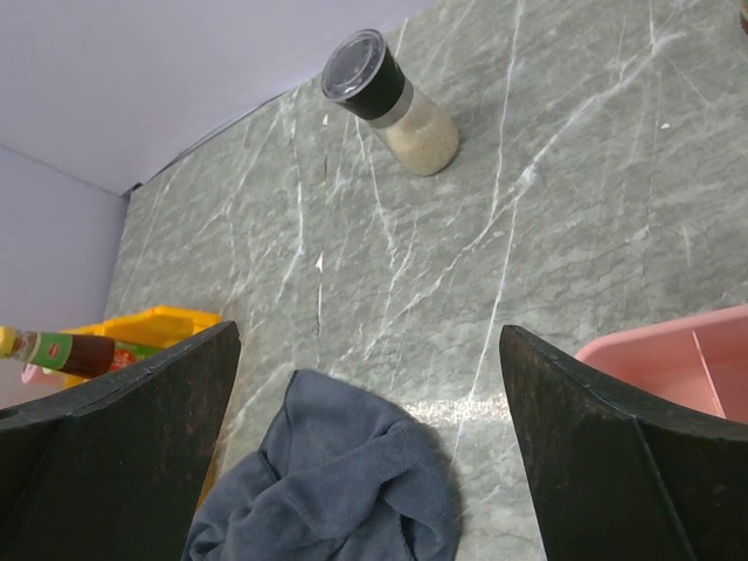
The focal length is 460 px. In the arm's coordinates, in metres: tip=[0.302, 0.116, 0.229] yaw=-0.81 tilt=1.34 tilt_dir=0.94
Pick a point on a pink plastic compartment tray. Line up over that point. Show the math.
Pink plastic compartment tray: pixel (656, 359)
Where the gripper would land: (570, 407)
Error right in the picture ~ 0.060 m
Error up in the picture ~ 0.017 m
Picture right, in the arm's axes = (cos(yaw), sin(yaw)) = (cos(-0.81), sin(-0.81)) = (0.689, -0.724)
Picture up, in the arm's axes = (-sin(yaw), cos(yaw)) = (0.724, 0.689)
Move = error right * picture right + error up * picture up = 0.060 * (0.689, -0.724) + 0.017 * (0.724, 0.689) = (0.054, -0.032) m
Target = tip + move = (0.302, 0.116) + (0.054, -0.032) = (0.356, 0.084) m
Distance to move = sqrt(0.054**2 + (-0.032)**2) = 0.063 m
Lined up to begin with (within 0.02 m)? 0.063 >= 0.02, so no
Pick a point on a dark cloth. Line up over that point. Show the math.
Dark cloth: pixel (344, 482)
Where the gripper would land: (570, 407)
Error right in the picture ~ -0.171 m
Error up in the picture ~ -0.048 m
Picture right, in the arm's axes = (cos(yaw), sin(yaw)) = (cos(-0.81), sin(-0.81)) = (0.689, -0.724)
Picture up, in the arm's axes = (-sin(yaw), cos(yaw)) = (0.724, 0.689)
Move = error right * picture right + error up * picture up = -0.171 * (0.689, -0.724) + (-0.048) * (0.724, 0.689) = (-0.153, 0.091) m
Target = tip + move = (0.302, 0.116) + (-0.153, 0.091) = (0.149, 0.207) m
Distance to move = sqrt((-0.153)**2 + 0.091**2) = 0.178 m
Lined up to begin with (within 0.02 m)? 0.178 >= 0.02, so no
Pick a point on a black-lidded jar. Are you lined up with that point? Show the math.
Black-lidded jar: pixel (365, 81)
Where the gripper would land: (570, 407)
Error right in the picture ~ -0.076 m
Error up in the picture ~ 0.227 m
Picture right, in the arm's axes = (cos(yaw), sin(yaw)) = (cos(-0.81), sin(-0.81)) = (0.689, -0.724)
Picture up, in the arm's axes = (-sin(yaw), cos(yaw)) = (0.724, 0.689)
Move = error right * picture right + error up * picture up = -0.076 * (0.689, -0.724) + 0.227 * (0.724, 0.689) = (0.112, 0.211) m
Target = tip + move = (0.302, 0.116) + (0.112, 0.211) = (0.414, 0.327) m
Distance to move = sqrt(0.112**2 + 0.211**2) = 0.239 m
Lined up (within 0.02 m)? 0.239 >= 0.02, so no
